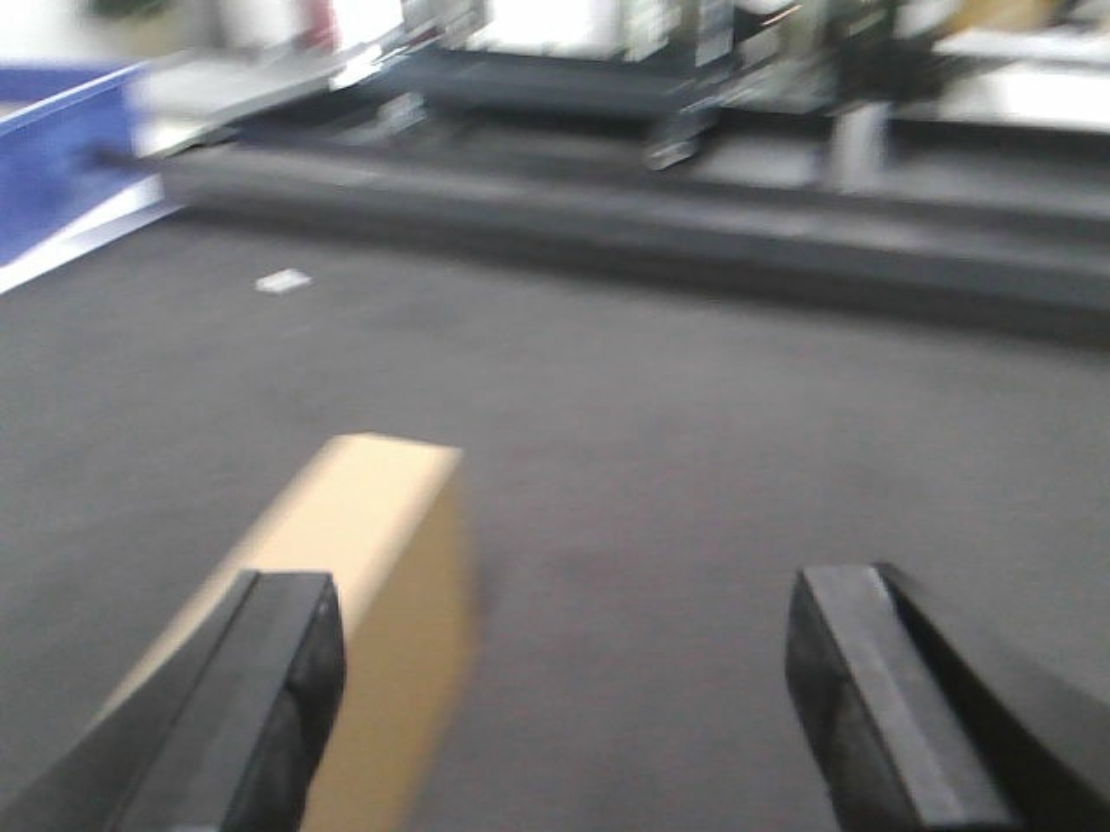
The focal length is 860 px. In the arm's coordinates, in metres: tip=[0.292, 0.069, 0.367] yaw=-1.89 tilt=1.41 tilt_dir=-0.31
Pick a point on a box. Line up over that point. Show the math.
Box: at (373, 574)
Going straight down, the gripper lands: below the picture
Offset right in the picture ≈ -0.079 m
Offset up in the picture ≈ 0.182 m
Picture right, in the arm's axes = (cos(yaw), sin(yaw)) = (cos(-1.89), sin(-1.89)) = (-0.314, -0.949)
Picture up, in the arm's axes = (-sin(yaw), cos(yaw)) = (0.949, -0.314)
Move = offset right × picture right + offset up × picture up = -0.079 × (-0.314, -0.949) + 0.182 × (0.949, -0.314) = (0.198, 0.018) m
Goal = tip + move = (0.292, 0.069) + (0.198, 0.018) = (0.490, 0.087) m
Distance to move = √(0.198² + 0.018²) = 0.199 m
Lined up before the move (within 0.02 m)? 0.199 ≥ 0.02, so no
